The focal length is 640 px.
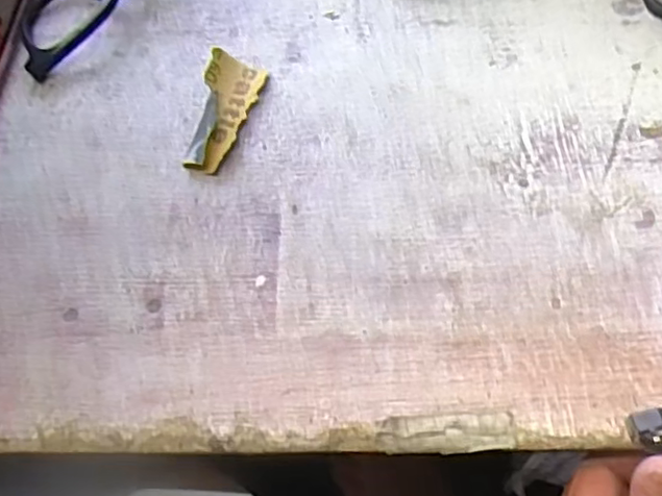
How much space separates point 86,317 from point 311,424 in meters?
0.11

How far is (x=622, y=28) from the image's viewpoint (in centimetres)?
33.6

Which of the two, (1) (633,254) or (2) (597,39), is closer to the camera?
(1) (633,254)

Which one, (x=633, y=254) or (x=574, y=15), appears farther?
(x=574, y=15)

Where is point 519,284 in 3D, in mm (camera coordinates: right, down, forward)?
(85, 17, 287)

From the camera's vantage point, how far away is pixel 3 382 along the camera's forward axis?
0.936 feet

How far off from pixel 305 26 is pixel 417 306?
168mm

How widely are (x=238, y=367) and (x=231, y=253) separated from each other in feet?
0.18

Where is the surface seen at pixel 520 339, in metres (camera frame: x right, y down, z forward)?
(0.083, 0.040, 0.277)

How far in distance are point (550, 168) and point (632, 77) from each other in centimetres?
7.1

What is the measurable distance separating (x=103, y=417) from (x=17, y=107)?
0.17 m

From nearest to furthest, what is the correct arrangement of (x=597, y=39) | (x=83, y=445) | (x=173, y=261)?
(x=83, y=445), (x=173, y=261), (x=597, y=39)

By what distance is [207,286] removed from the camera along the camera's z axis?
29.7 centimetres

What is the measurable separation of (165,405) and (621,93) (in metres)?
0.27

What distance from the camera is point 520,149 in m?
0.31

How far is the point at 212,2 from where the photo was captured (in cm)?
36.2

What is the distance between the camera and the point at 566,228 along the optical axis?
0.29 metres

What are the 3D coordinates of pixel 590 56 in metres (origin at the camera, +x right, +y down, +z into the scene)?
(0.135, -0.100, 0.330)

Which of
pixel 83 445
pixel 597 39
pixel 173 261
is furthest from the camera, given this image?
pixel 597 39

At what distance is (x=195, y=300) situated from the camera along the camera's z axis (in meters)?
0.29

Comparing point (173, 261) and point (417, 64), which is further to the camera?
point (417, 64)

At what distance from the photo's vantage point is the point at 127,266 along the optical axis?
303 mm

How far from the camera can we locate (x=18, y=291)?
0.991 feet
